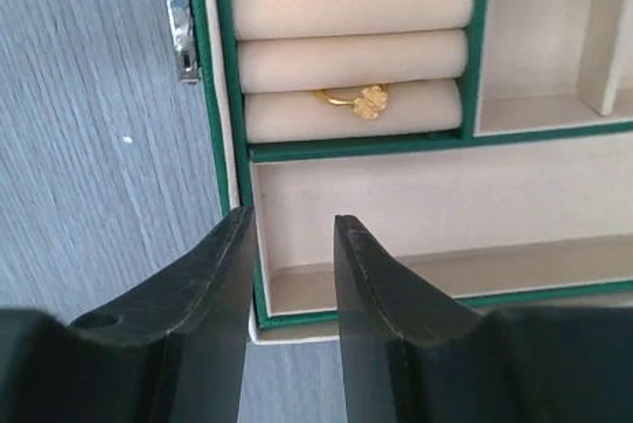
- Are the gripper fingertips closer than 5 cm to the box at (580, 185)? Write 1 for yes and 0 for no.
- 0
